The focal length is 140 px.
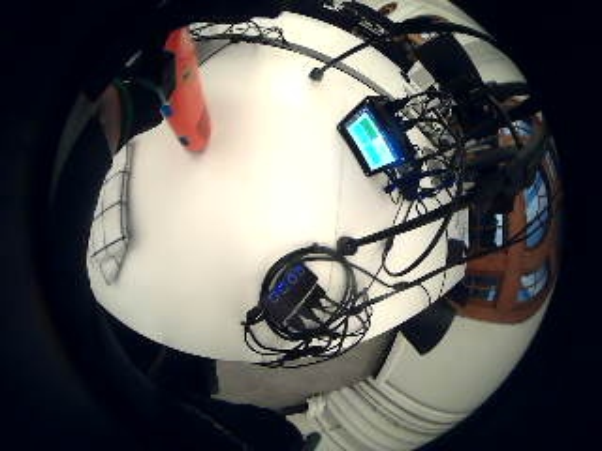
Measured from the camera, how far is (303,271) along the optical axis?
0.654 feet

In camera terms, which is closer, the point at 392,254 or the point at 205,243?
the point at 205,243

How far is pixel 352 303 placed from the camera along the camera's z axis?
222 mm

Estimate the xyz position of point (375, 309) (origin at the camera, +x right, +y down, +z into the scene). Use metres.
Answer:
(0.164, 0.217, 0.275)

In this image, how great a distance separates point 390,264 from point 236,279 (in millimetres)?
322

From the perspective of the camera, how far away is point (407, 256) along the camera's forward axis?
0.32 meters

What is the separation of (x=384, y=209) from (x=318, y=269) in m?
0.20

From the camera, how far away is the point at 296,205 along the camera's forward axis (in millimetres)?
227

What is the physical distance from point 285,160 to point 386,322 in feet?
1.47

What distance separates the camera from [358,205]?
269mm

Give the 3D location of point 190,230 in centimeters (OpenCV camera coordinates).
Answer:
(-16.6, 1.9, 17.0)

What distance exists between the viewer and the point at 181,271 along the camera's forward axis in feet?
0.52

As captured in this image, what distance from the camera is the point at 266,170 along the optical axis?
21.6 cm

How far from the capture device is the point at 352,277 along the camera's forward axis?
23.2 cm

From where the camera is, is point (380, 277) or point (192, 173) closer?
point (192, 173)

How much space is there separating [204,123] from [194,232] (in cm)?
15.4

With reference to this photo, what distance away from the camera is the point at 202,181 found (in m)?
0.18

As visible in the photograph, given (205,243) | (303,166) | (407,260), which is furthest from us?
(407,260)

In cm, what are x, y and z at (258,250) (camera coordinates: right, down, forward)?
(-6.9, 5.0, 20.1)

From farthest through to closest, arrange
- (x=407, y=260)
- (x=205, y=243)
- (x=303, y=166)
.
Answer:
(x=407, y=260)
(x=303, y=166)
(x=205, y=243)

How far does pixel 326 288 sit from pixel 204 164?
0.955 feet

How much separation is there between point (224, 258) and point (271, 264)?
7.0 cm

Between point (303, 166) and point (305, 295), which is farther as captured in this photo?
point (303, 166)
